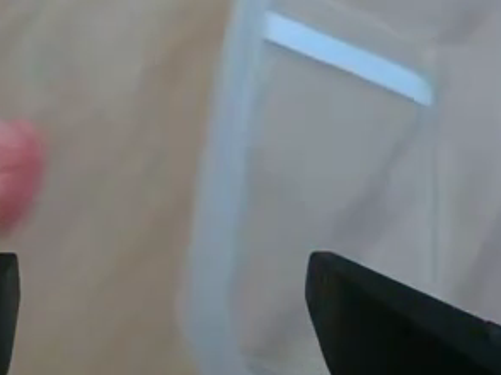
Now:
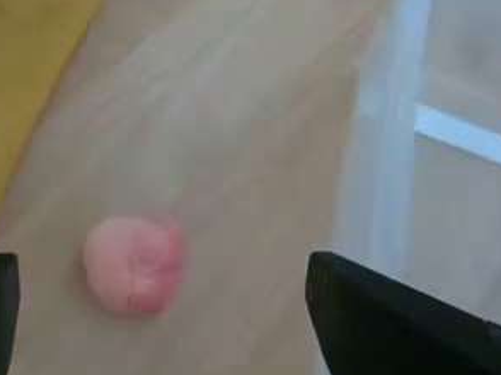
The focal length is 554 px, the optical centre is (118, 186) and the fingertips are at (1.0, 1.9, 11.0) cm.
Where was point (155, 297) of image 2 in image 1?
[10, 200]
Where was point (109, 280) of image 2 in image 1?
out of view
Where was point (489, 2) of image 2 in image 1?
out of view
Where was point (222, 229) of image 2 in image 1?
[87, 137]
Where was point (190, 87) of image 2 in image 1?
[56, 4]
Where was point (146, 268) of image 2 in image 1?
out of view
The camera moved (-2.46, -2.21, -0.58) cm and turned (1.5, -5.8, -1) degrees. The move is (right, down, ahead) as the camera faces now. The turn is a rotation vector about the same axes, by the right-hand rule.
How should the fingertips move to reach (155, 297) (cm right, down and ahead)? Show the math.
Same point in image 1: (10, 200)
Lens distortion: small
With the camera's turn undone = (10, 200) rotated by (-1.5, 5.8, 1) degrees = (67, 213)
Shift in x = 67 − 155 = -88 px
Pixels from centre = 67 − 118 = -51 px
Depth = (focal length × move right − pixels from centre × move ahead) / shift = (554 × (-2.46) − (-51) × (-0.58)) / (-88) = (-1362.84 − 29.58) / (-88) = -1392.42 / (-88) = 15.8 cm
Right of the camera = (x − centre x) × depth / focal length = (155 − 118) × 15.8 / 554 = 1.1 cm
Down from the camera = (y − centre y) × depth / focal length = (297 − 186) × 15.8 / 554 = 3.2 cm
From the fingertips = (right, down, depth) − fingertips = (1.1, 3.2, 15.8) − (1.0, 1.9, 11.0) = (0.1, 1.3, 4.8) cm
Between the fingers? no
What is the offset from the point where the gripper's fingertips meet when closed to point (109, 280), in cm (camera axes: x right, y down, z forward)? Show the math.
Same point in image 1: out of view, so can't triangulate
Estimated depth ≈ 15.3 cm
Right of the camera = (x − centre x) × depth / focal length = (109 − 118) × 15.3 / 554 = -0.2 cm
Down from the camera = (y − centre y) × depth / focal length = (280 − 186) × 15.3 / 554 = 2.6 cm
From the fingertips = (right, down, depth) − fingertips = (-0.2, 2.6, 15.3) − (1.0, 1.9, 11.0) = (-1.2, 0.7, 4.3) cm
Between the fingers? no
